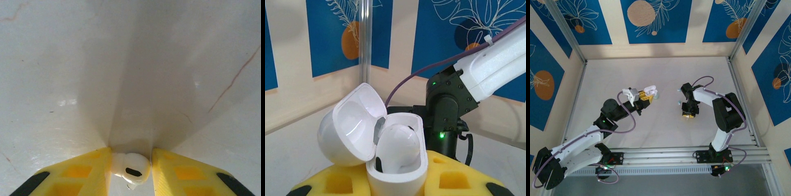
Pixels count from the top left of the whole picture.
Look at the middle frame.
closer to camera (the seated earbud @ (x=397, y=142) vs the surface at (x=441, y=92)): the seated earbud @ (x=397, y=142)
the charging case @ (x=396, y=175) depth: 0.061 metres
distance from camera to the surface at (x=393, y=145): 0.067 metres
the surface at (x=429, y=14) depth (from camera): 0.708 metres
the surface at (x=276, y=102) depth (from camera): 0.616 metres
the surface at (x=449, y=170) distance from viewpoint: 0.070 metres
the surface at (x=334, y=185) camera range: 0.069 metres
